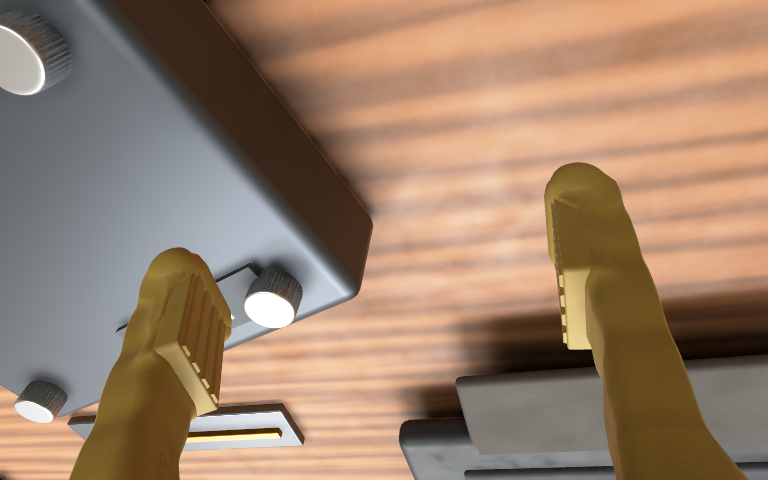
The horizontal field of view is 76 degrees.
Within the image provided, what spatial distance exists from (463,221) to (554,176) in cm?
13.9

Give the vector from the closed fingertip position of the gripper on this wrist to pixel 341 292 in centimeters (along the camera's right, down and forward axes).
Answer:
(-1.6, 1.9, 7.8)

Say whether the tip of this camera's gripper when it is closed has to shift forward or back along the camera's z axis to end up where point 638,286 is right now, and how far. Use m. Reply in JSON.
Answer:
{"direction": "back", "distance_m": 0.049}

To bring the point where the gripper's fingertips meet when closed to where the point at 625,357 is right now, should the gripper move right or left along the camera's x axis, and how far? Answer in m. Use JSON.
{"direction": "right", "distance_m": 0.039}

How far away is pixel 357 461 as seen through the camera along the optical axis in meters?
0.421

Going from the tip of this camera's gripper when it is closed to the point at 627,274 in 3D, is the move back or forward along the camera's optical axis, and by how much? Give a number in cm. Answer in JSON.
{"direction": "back", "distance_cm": 4.6}

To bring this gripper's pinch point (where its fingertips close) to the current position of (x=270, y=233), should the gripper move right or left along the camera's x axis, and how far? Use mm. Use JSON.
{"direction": "left", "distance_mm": 43}

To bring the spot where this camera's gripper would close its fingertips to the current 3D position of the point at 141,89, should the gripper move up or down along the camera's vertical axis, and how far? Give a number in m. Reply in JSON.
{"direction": "up", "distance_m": 0.054}

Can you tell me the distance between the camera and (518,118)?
219mm

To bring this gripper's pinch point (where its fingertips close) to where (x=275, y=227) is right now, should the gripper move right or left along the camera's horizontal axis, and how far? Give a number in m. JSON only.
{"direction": "left", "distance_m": 0.041}

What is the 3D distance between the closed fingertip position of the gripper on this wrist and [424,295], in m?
0.162

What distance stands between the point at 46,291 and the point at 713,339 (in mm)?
360

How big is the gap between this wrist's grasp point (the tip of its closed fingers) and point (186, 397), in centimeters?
5.9

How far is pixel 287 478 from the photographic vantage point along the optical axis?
17.87 inches

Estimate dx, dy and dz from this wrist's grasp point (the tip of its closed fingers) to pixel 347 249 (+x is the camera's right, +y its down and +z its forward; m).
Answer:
(-0.014, 0.001, 0.083)

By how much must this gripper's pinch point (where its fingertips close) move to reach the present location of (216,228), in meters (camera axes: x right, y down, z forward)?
(-0.065, -0.008, 0.062)

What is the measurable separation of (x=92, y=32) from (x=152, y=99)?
0.082 feet

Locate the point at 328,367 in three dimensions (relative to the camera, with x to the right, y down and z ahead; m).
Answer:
(-0.039, 0.089, 0.345)

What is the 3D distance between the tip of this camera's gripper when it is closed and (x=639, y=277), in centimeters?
6.7

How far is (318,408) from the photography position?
14.87 inches
